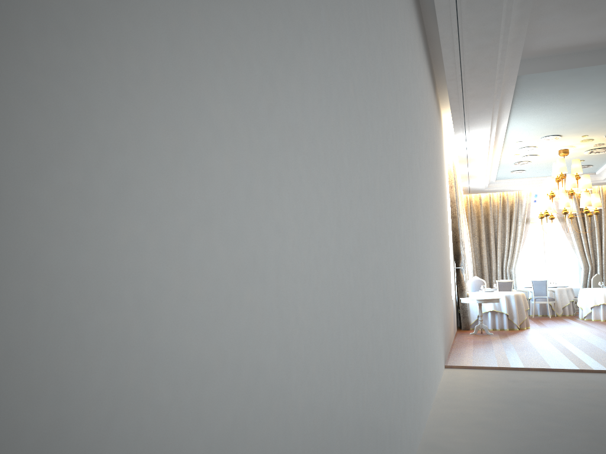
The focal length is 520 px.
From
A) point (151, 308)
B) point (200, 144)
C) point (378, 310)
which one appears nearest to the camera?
point (151, 308)

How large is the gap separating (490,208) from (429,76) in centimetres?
1151

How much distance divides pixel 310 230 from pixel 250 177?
1.52ft

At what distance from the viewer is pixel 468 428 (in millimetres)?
4402

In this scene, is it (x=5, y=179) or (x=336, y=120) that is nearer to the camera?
(x=5, y=179)

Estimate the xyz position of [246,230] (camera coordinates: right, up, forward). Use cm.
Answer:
(-12, -1, 116)

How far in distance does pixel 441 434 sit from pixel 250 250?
372cm

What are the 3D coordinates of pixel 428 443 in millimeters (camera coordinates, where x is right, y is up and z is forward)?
(967, -1668, 4036)

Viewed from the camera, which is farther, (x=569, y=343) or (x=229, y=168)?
(x=569, y=343)

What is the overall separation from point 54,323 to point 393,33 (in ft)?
11.9

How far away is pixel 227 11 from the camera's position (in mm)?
1119

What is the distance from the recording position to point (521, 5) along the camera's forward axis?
5.91 meters

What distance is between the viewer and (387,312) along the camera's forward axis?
9.53 ft

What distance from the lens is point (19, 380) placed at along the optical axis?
57 cm

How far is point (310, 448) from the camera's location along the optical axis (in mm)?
1501

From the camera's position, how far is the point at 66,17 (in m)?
0.66

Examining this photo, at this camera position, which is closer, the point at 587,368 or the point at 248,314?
the point at 248,314

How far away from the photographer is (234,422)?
3.44 ft

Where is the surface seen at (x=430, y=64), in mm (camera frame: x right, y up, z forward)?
(1888, 2414, 7770)

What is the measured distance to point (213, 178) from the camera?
1021 mm

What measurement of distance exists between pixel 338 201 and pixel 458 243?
1093cm

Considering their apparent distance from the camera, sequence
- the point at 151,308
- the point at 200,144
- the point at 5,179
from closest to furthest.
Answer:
the point at 5,179
the point at 151,308
the point at 200,144

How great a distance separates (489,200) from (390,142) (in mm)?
15774
